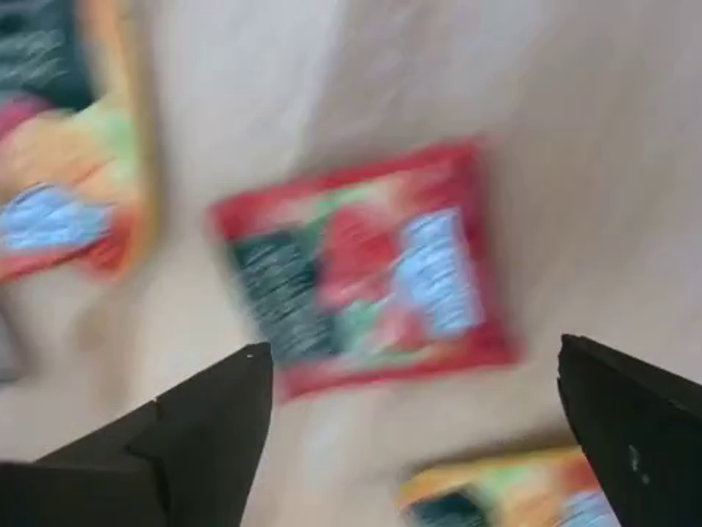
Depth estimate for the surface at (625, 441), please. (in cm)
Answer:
8.0 centimeters from the camera.
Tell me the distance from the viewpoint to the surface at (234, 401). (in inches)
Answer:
Looks like 3.3 inches.
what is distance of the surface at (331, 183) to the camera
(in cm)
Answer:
About 12.5 centimeters from the camera.
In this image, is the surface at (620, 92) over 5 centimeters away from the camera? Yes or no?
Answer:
Yes.
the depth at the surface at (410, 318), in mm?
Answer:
The surface at (410, 318) sits about 136 millimeters away.
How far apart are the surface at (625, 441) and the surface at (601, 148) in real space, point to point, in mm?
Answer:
About 68 millimeters, straight-line.
